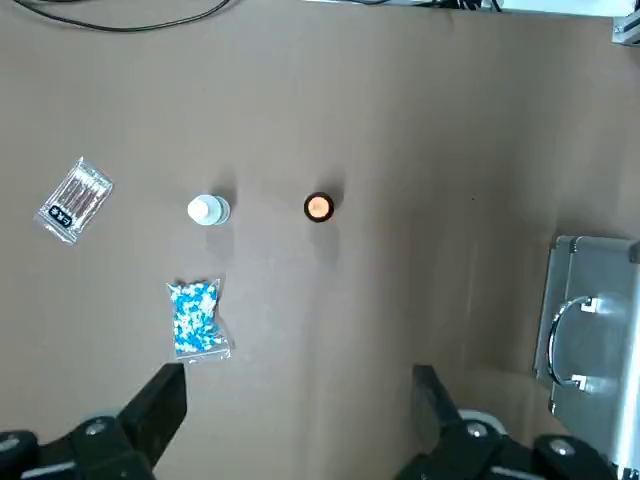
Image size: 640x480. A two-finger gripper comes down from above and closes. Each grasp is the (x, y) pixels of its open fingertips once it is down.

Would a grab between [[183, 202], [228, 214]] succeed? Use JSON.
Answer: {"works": true}

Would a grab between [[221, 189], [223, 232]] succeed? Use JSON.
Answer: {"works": false, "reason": "slips"}

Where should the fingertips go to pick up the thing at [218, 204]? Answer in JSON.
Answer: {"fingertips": [[206, 231], [208, 188]]}

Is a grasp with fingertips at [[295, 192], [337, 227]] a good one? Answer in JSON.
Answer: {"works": true}

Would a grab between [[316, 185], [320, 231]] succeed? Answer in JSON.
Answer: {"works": true}

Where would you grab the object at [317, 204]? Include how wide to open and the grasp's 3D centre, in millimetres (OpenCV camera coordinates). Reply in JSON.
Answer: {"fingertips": [[298, 208], [338, 208]], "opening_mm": 60, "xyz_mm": [-5, -54, 574]}

